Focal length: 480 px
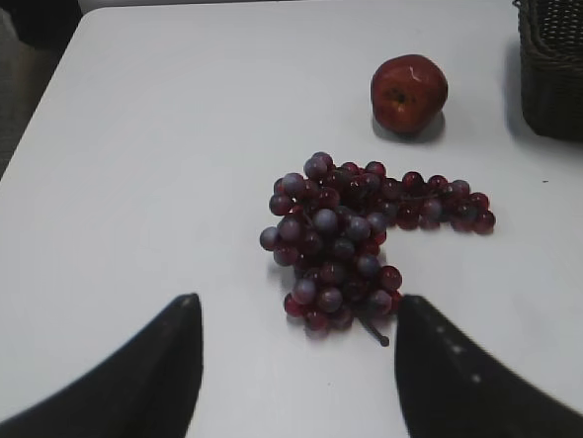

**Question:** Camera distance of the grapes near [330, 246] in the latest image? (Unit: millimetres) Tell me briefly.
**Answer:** 344 mm from the camera.

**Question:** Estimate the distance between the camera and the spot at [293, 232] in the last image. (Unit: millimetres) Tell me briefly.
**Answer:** About 330 mm.

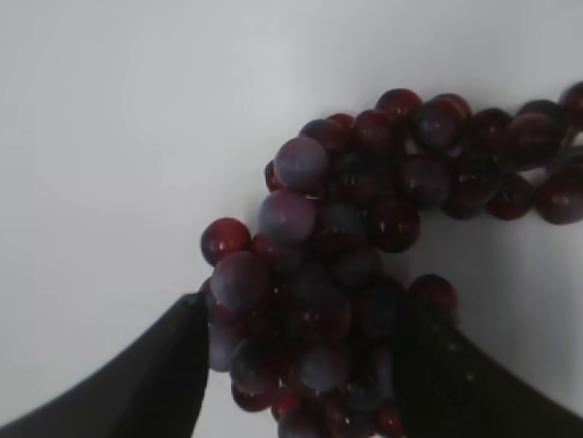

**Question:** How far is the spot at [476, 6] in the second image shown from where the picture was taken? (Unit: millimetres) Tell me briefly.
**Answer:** Somewhere near 165 mm.

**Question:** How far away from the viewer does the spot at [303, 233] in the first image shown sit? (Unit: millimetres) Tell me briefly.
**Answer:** Approximately 336 mm.

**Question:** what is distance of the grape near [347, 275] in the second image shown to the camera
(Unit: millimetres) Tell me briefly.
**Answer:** Maybe 152 mm.

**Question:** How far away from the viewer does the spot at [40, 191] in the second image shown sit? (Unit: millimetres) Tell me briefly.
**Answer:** Estimated at 217 mm.

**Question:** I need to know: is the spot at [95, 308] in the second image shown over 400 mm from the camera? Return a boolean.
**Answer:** false

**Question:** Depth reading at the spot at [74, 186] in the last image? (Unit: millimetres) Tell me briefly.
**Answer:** 214 mm.

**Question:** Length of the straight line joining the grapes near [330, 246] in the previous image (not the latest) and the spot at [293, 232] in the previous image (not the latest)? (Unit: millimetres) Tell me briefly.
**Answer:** 31 mm or so.

